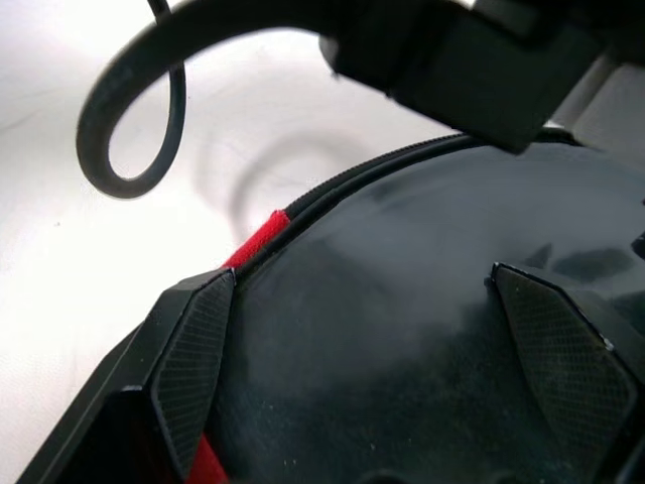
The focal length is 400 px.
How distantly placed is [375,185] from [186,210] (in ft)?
0.222

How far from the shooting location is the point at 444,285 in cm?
10.1

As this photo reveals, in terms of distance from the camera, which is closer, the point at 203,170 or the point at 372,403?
the point at 372,403

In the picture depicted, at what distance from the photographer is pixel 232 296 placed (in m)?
0.095

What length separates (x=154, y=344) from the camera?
6.4 centimetres

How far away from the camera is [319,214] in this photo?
10.8 centimetres

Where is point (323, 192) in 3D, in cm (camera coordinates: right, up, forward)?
(0.2, 1.4, 11.3)

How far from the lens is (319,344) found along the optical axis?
0.314 feet

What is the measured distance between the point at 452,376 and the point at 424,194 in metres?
0.050

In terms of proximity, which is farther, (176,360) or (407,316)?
(407,316)

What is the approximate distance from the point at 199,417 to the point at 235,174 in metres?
0.095

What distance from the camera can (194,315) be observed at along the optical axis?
73 mm

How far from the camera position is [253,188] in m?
0.144

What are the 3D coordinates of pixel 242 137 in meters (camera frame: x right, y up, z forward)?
(-0.030, 0.041, 0.159)

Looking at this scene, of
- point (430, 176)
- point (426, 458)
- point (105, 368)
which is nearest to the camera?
point (105, 368)

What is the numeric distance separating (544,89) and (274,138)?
10.9 centimetres

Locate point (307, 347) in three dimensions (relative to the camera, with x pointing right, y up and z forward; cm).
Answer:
(-0.2, -2.6, 9.5)

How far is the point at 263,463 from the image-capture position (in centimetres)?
8.1

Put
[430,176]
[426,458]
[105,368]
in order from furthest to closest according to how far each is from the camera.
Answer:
[430,176]
[426,458]
[105,368]

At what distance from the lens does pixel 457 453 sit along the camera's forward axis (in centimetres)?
8.3

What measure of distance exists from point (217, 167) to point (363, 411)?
0.103m

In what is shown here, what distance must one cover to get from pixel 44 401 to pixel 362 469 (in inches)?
3.26

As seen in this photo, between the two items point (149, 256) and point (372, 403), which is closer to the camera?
point (372, 403)
